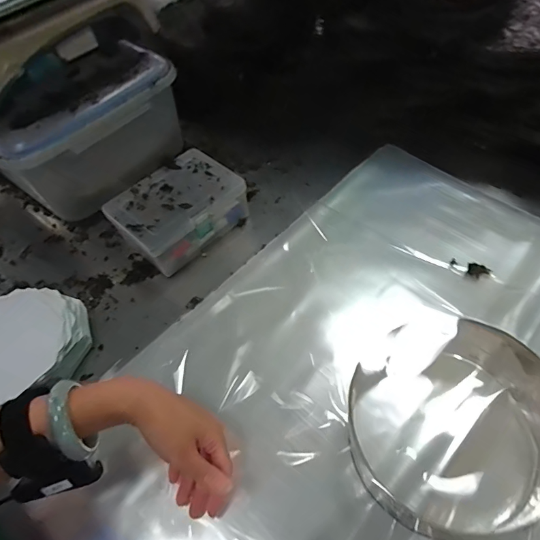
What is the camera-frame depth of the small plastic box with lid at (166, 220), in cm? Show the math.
Edges: (131, 245), (232, 170)
Actual size across the view ≈ 19.4 cm
Size in the image = √((232 - 131)² + (245 - 170)²) = 126 px
Focal length ≈ 390 px
Depth = focal length × actual size / size in the image = 390 × 19.4 / 126 = 60.0 cm
